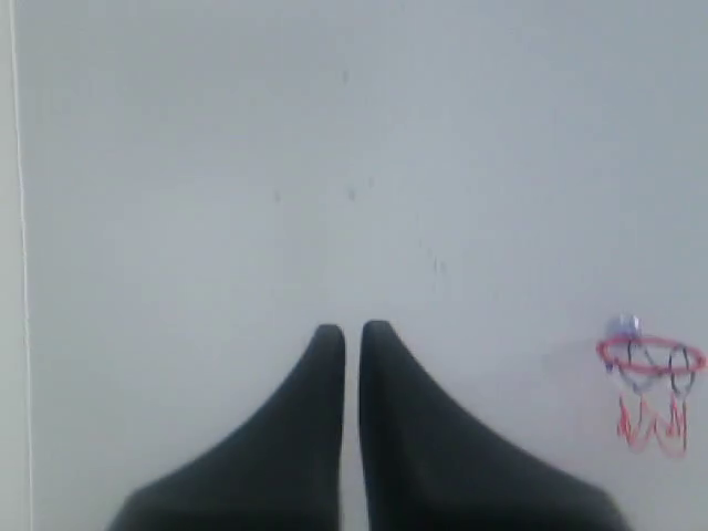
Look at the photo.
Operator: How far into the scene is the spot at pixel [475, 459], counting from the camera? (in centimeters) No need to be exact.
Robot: 7 cm
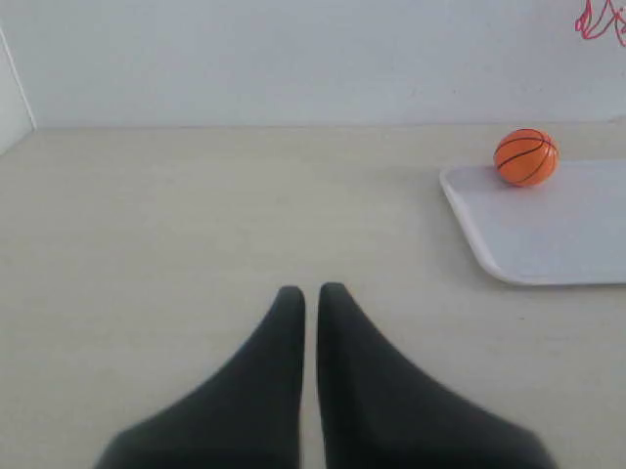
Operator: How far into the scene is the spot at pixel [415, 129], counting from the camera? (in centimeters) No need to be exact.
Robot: 66 cm
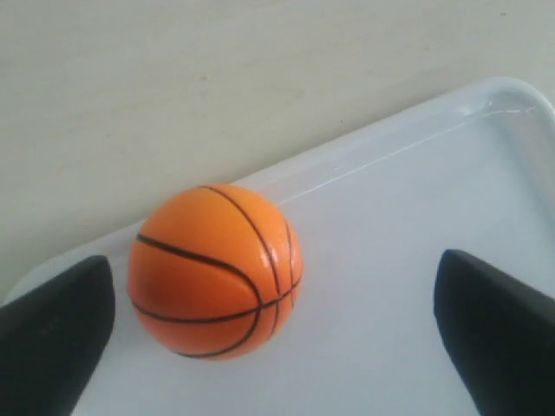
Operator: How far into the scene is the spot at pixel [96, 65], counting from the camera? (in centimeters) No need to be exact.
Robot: 19 cm
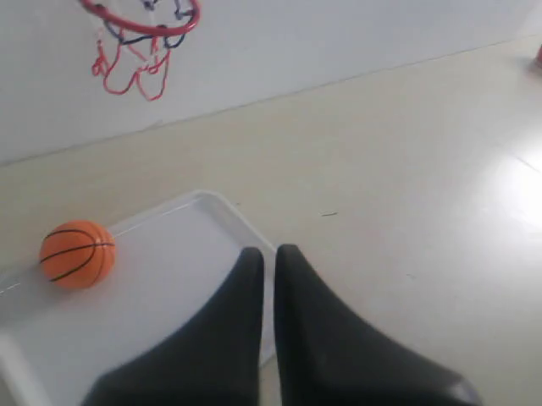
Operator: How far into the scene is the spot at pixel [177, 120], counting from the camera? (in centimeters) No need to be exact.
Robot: 59 cm
